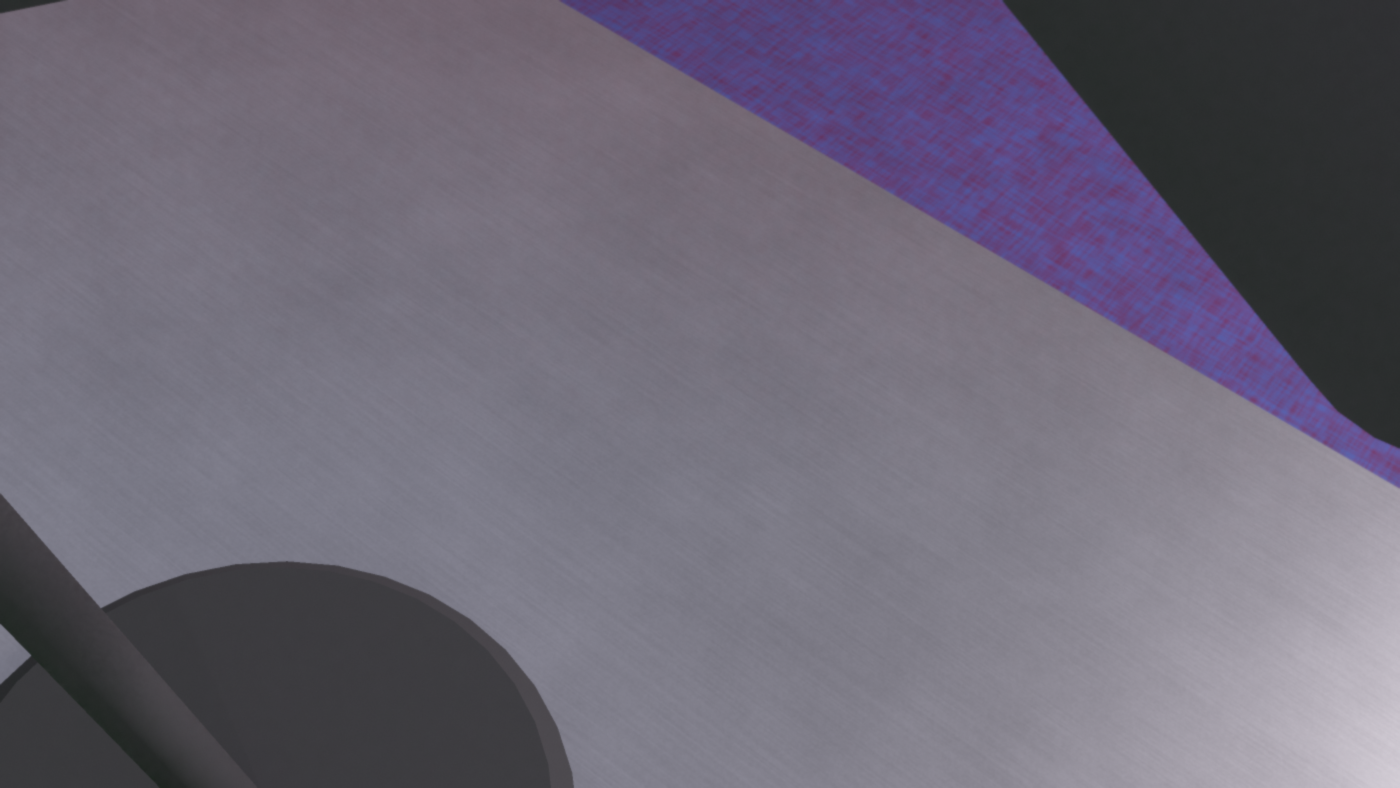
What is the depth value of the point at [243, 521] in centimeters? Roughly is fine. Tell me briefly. Roughly 37 cm.
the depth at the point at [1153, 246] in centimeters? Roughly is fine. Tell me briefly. 172 cm from the camera.
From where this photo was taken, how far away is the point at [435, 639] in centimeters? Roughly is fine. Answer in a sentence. The depth is 33 cm.
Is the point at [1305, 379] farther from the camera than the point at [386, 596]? yes
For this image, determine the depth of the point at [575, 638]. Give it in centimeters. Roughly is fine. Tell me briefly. Roughly 36 cm from the viewpoint.
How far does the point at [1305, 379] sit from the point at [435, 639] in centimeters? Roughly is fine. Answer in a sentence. I get 144 cm.
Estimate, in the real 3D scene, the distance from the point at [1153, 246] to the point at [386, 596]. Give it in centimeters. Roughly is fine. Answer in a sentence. It comes to 150 cm.
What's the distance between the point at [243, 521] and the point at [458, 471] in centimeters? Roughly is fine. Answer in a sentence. It comes to 5 cm.
